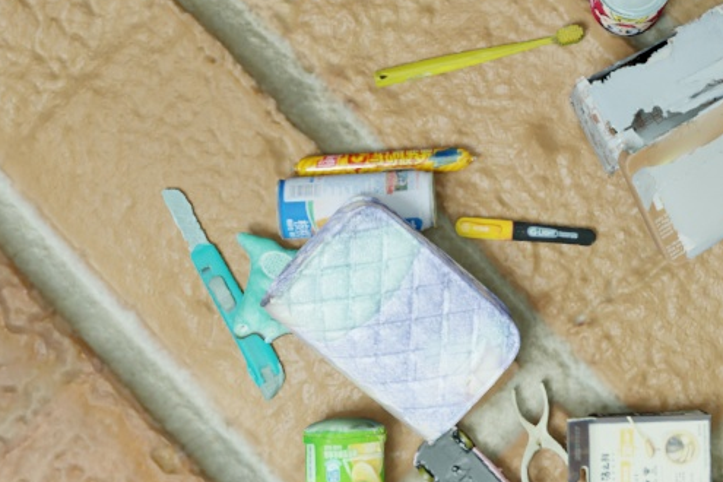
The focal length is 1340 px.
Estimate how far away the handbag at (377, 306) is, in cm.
112.5
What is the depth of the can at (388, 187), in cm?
115.8
